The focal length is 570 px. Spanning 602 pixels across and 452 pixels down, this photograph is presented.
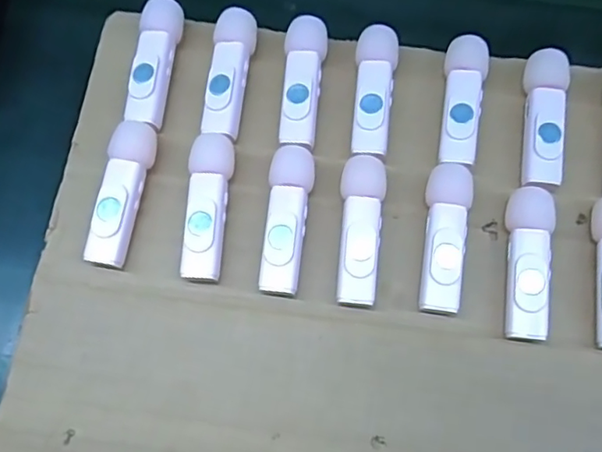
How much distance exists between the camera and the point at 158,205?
25.6 centimetres

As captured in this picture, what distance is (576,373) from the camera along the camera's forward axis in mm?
235

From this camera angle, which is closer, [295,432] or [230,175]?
[295,432]

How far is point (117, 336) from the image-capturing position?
0.780ft

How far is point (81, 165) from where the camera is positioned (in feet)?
0.86

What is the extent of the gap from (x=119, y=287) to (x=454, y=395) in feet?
0.48

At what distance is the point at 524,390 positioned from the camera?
234mm

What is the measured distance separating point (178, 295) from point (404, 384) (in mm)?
101

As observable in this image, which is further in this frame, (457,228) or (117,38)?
(117,38)

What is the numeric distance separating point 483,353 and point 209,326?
0.12m

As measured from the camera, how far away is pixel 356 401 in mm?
231

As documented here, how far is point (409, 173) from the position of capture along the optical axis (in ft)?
0.85

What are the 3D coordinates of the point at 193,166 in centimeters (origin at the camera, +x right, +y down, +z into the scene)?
(-4.6, -2.6, 24.6)

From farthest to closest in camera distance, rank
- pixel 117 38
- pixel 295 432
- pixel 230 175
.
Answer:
pixel 117 38
pixel 230 175
pixel 295 432

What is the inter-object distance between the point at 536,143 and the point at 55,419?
232 mm

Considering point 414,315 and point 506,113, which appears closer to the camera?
point 414,315

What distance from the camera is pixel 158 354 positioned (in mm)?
235

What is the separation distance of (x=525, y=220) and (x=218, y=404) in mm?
148

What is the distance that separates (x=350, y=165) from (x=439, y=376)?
9.5 cm

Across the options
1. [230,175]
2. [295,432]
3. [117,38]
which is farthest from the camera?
[117,38]

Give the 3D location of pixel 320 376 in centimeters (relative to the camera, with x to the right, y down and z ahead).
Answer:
(0.8, 6.1, 23.3)

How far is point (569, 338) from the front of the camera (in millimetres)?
239

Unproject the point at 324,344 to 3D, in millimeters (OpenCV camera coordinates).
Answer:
(10, 49, 237)
